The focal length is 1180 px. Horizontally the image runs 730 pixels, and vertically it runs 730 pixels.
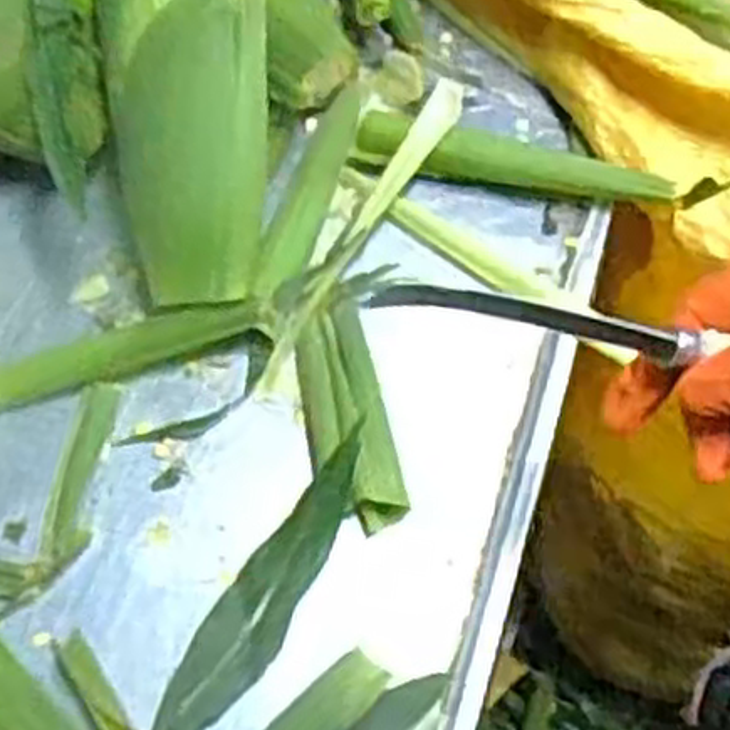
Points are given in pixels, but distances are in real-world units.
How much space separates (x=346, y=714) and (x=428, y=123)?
30.5cm

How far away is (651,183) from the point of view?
24.58 inches

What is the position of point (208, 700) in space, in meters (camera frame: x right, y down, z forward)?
(-0.069, 0.149, 0.544)

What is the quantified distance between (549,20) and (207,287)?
24.3 centimetres

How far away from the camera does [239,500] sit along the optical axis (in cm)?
58.1

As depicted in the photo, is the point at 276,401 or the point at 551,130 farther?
the point at 551,130

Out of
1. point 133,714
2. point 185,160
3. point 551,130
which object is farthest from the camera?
point 551,130

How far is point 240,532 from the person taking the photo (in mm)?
576

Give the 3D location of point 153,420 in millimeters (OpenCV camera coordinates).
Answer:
(-105, 27, 596)

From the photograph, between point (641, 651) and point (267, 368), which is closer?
point (267, 368)

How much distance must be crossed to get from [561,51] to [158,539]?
33.8 cm

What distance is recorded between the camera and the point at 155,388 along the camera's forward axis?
1.984 ft

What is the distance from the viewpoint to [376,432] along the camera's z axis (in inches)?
22.44

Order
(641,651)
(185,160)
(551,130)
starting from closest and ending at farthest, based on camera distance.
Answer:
(185,160)
(551,130)
(641,651)

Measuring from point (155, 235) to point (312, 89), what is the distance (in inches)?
5.11

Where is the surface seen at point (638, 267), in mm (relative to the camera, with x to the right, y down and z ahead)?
(180, -64, 767)

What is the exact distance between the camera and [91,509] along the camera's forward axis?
0.58 m

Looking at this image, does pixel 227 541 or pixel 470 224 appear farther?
pixel 470 224

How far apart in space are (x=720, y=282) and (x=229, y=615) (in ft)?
0.90

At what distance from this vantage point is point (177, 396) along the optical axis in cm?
60.4

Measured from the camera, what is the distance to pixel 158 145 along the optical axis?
0.58 m

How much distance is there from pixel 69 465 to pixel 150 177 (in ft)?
0.48

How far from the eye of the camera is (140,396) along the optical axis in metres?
0.60
